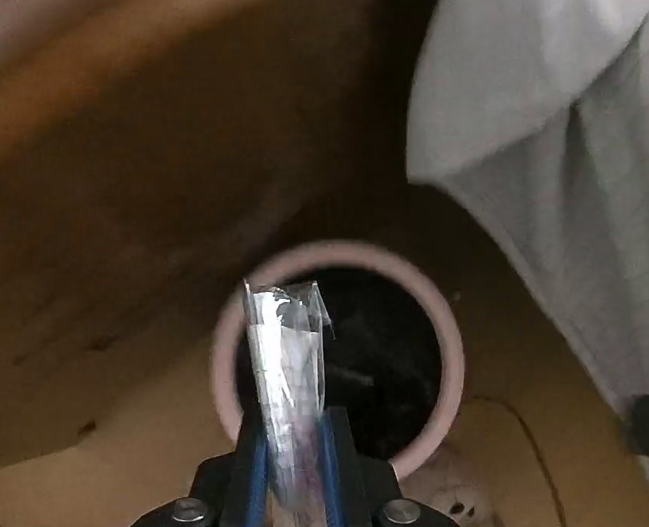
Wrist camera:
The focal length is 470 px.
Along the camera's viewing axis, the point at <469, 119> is 20.4 cm out.
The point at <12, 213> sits 11.8 cm from the camera.
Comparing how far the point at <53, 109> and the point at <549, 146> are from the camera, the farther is the point at <549, 146>.
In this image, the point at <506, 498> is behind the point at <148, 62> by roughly 40.4 cm.
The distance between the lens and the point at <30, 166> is 10.8 cm.
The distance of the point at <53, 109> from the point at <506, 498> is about 61.3 cm.
